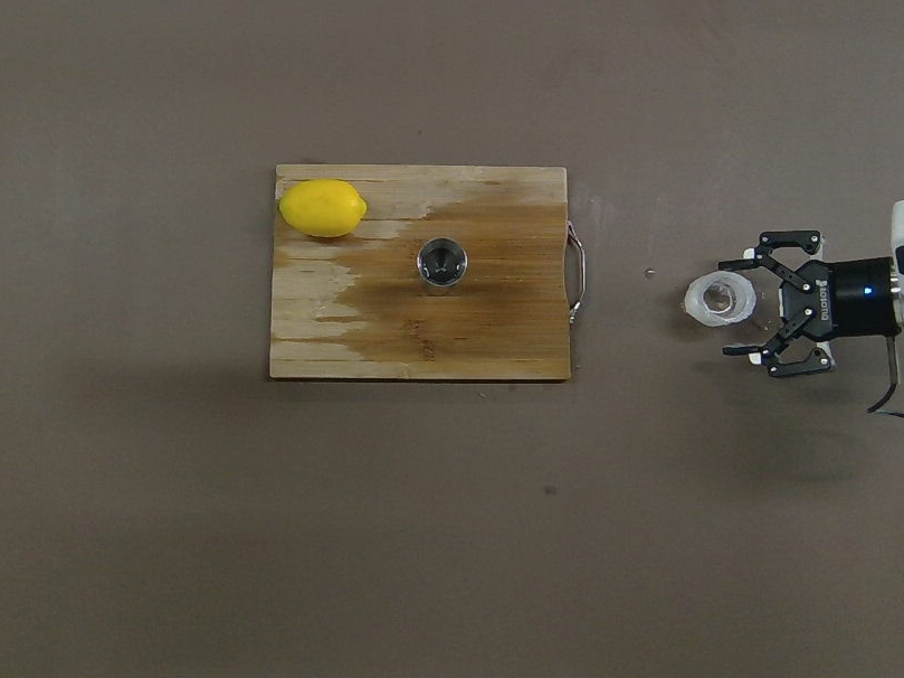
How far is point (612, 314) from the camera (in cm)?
88.3
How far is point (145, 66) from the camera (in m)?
0.911
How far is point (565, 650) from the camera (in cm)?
82.5
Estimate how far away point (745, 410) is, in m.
0.861
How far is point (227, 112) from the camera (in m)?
0.899
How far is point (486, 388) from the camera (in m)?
0.862
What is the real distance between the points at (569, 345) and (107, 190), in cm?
56.0
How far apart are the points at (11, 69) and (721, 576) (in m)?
0.999
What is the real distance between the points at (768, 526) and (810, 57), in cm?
55.3
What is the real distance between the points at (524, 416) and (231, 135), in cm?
46.8
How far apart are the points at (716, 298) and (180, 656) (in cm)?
70.5
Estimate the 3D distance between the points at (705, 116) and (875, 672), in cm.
63.9
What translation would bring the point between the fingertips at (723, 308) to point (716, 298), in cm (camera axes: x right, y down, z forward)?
0.1, -1.0, 2.2
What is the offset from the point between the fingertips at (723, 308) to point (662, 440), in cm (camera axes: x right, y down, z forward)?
-6.0, 14.9, 2.2
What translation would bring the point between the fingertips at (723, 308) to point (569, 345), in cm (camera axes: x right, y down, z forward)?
-16.4, 4.3, 2.5
